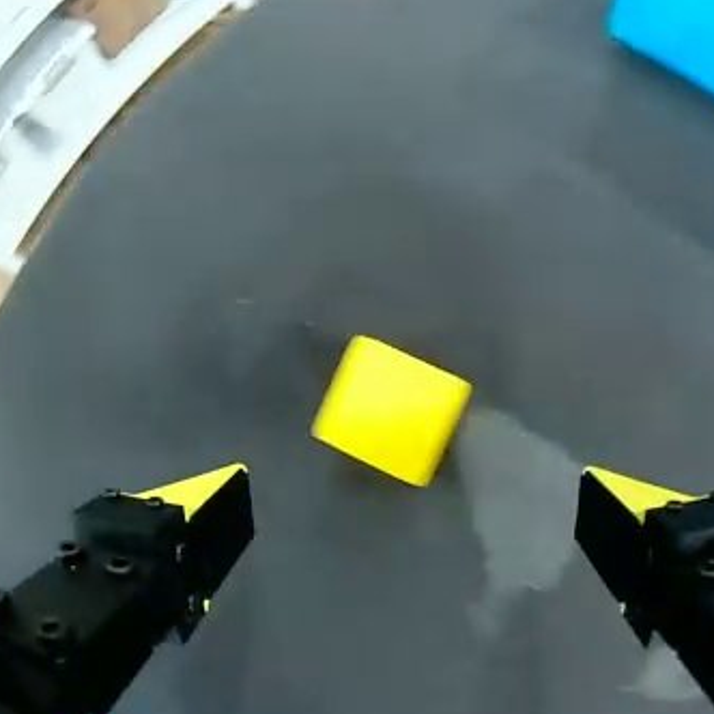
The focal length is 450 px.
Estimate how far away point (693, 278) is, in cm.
14.8
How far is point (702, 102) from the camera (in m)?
0.171
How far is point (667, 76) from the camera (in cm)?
17.7
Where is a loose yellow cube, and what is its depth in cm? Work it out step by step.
Pixel: (392, 407)
Endpoints: (331, 384), (451, 438)
Apparent span = √((451 − 331)² + (438 − 384)²) = 132 px
True span ≈ 3.4 cm
Distance = focal length × true span ÷ apparent span = 450 × 3.4 ÷ 132 = 11.6 cm
